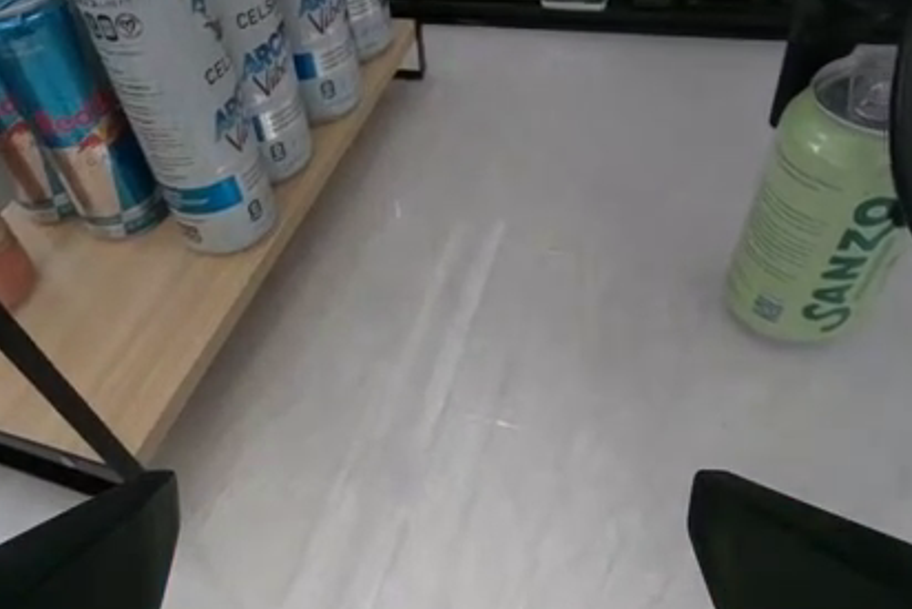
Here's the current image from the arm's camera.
To face the green can at 820,191 head-on, the hand should translate 17.4 cm right and 2.7 cm up.
The axial distance from the jaws to the green can at 820,191 is 19.8 cm.
